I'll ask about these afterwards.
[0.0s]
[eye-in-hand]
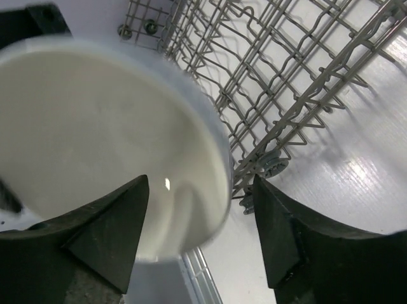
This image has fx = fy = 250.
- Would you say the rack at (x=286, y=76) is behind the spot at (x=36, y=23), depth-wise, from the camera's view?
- Yes
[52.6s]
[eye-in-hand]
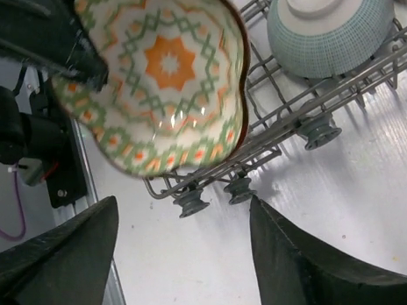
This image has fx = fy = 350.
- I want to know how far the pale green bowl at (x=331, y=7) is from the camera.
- 283 mm, roughly.
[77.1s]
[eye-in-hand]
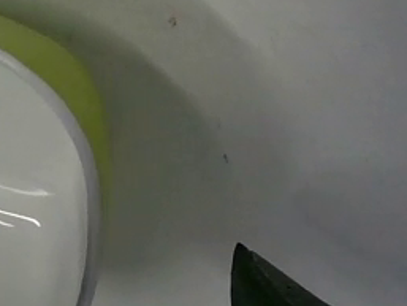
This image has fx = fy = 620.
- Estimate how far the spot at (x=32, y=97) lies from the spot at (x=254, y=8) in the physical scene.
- Best guess: 65 mm.
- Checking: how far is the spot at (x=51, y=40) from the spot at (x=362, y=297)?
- Estimated: 112 mm.
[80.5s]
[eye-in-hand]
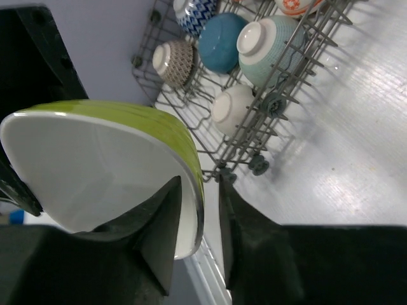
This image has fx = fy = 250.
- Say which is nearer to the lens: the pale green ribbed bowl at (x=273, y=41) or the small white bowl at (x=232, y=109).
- It's the pale green ribbed bowl.
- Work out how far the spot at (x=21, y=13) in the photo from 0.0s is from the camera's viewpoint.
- I'd say 174 mm.
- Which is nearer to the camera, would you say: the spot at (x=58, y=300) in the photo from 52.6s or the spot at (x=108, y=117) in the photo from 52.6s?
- The spot at (x=58, y=300) in the photo from 52.6s is in front.
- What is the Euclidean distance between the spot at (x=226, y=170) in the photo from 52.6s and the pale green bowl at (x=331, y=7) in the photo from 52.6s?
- Somewhere around 159 mm.
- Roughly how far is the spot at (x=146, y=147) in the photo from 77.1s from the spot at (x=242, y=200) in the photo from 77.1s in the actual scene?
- approx 31 mm
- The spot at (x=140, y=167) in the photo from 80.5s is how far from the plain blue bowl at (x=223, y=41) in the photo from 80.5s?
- I'd say 352 mm.
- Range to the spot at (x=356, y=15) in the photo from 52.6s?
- Roughly 283 mm from the viewpoint.
